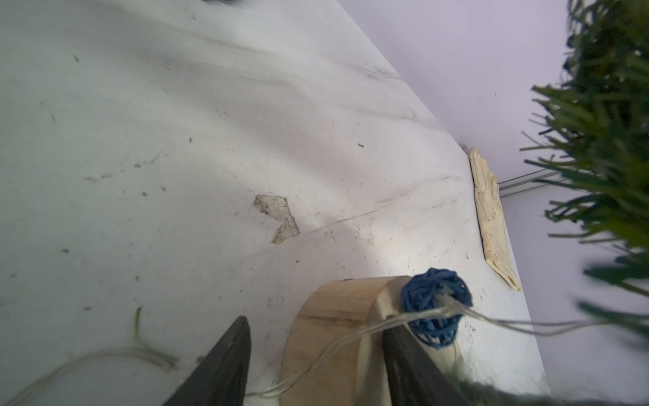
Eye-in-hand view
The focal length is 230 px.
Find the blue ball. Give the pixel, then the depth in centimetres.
[421, 292], 9.6 cm
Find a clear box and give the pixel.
I don't see a clear box.
